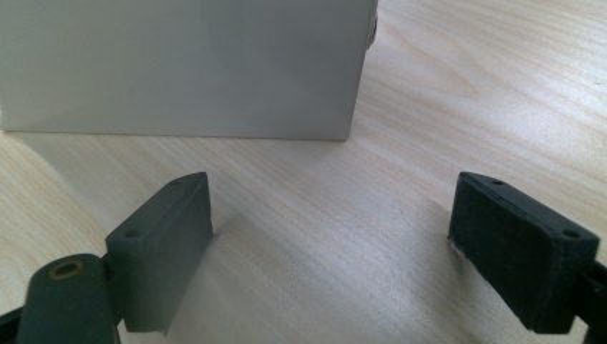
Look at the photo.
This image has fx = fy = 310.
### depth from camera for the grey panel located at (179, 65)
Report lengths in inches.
The grey panel located at (179, 65) sits about 4.2 in away.

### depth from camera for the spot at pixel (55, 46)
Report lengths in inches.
The spot at pixel (55, 46) sits about 4.1 in away.

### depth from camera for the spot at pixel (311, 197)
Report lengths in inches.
The spot at pixel (311, 197) sits about 4.5 in away.

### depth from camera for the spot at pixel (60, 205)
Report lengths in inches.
The spot at pixel (60, 205) sits about 4.5 in away.

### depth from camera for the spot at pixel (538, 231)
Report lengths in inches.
The spot at pixel (538, 231) sits about 2.4 in away.

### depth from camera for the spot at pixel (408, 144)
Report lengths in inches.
The spot at pixel (408, 144) sits about 4.9 in away.

